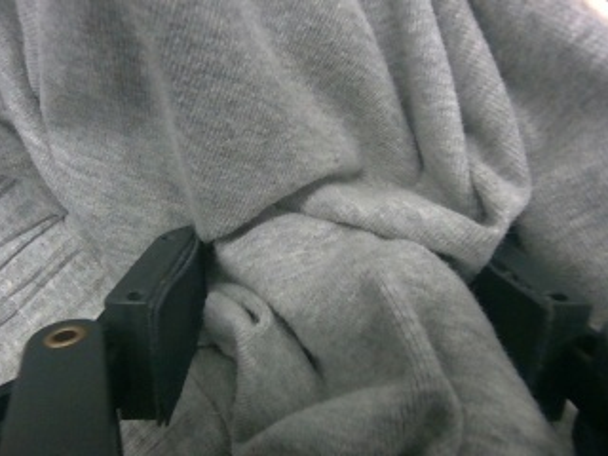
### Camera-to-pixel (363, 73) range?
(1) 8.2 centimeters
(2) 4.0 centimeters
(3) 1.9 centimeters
1

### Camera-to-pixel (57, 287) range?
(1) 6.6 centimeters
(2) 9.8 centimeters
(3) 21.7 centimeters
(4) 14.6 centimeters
2

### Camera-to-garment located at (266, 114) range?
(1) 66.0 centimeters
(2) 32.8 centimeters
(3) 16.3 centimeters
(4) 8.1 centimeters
4

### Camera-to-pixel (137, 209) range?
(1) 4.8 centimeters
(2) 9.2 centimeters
2

